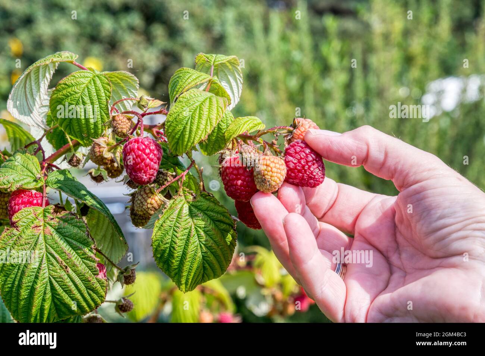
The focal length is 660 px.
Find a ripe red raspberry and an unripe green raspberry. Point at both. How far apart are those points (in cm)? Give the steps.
Ripe red raspberry: pixel (142, 159), depth ≈ 29.9 cm
Unripe green raspberry: pixel (269, 173), depth ≈ 32.5 cm
Gap in the image plane ≈ 5.9 cm
Depth gap = 32.5 - 29.9 = 2.6 cm
Distance = √(gap in the image plane² + depth gap²) = √(5.9² + 2.6²) = 6.4 cm
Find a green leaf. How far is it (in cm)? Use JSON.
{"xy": [193, 240], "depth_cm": 31.3}
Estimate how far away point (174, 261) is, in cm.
30.8
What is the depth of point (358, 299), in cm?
36.8
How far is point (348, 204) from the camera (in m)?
0.44
